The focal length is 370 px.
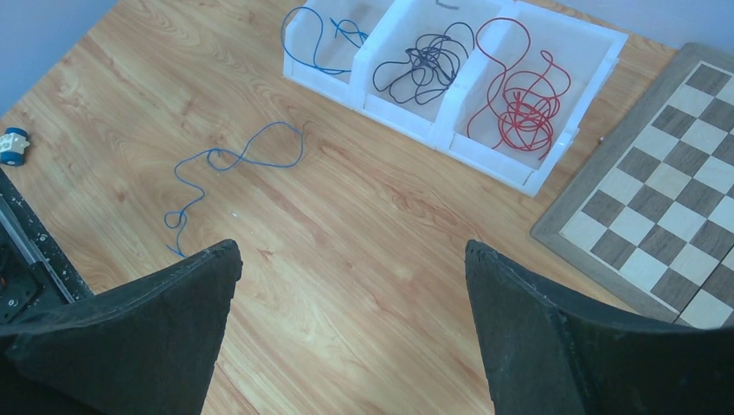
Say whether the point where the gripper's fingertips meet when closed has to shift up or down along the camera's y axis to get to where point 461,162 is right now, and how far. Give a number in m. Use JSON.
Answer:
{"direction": "up", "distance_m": 0.068}

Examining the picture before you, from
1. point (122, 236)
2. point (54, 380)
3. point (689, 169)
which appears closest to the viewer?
point (54, 380)

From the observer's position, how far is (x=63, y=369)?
0.204 feet

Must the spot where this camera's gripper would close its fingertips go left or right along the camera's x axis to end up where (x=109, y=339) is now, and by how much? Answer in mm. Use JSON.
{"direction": "left", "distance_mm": 44}

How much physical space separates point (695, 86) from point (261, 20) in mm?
588

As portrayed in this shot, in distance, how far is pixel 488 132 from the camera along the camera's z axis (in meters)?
0.451

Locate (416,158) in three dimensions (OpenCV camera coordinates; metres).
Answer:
(0.067, -0.059, 0.467)

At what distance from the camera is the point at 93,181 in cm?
57.6

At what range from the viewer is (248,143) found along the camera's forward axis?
0.532m

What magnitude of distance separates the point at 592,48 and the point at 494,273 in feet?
1.291

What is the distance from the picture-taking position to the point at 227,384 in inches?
17.01

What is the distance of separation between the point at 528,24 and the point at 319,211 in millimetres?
325

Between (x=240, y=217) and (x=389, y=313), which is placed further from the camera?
(x=240, y=217)

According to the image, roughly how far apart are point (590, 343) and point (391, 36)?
17.57 inches

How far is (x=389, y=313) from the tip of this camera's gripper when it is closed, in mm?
289

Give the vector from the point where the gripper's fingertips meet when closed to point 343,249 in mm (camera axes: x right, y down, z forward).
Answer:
(-19, 36, 303)

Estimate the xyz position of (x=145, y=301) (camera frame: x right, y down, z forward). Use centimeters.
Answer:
(-5.1, 2.2, 8.6)

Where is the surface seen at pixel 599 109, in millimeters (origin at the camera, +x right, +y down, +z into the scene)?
(279, -114, 435)

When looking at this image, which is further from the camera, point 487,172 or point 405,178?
point 405,178

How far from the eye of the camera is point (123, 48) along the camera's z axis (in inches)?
25.87

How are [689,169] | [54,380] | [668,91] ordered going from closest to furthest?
[54,380] < [689,169] < [668,91]

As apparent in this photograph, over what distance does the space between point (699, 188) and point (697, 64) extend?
0.146 meters

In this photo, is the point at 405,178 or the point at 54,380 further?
the point at 405,178

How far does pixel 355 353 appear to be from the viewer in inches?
16.21

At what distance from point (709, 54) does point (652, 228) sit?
8.43 inches

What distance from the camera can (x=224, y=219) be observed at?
19.78 inches

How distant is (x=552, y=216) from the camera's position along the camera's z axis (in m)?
0.387
